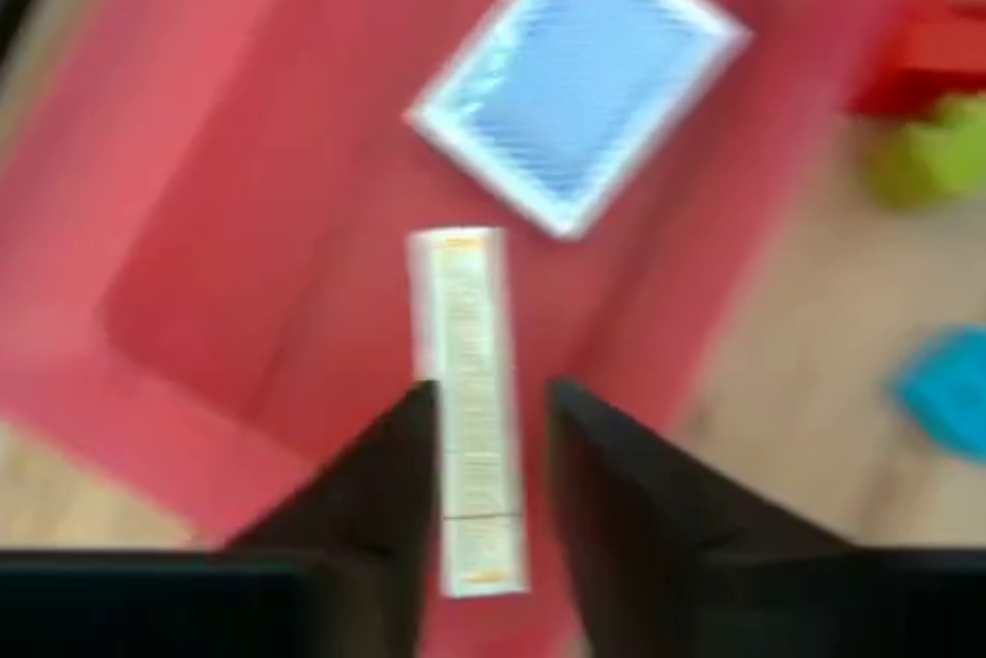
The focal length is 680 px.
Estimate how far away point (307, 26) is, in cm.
24.4
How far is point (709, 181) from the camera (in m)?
0.238
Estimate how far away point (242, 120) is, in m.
0.243
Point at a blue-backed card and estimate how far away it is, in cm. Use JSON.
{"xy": [581, 74], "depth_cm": 22.0}
